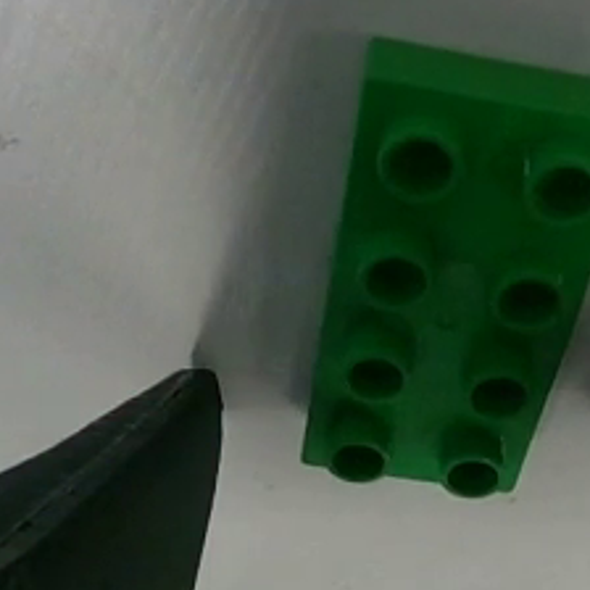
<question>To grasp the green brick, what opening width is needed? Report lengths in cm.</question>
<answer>3.0</answer>
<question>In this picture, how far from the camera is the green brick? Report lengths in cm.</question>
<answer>11.5</answer>
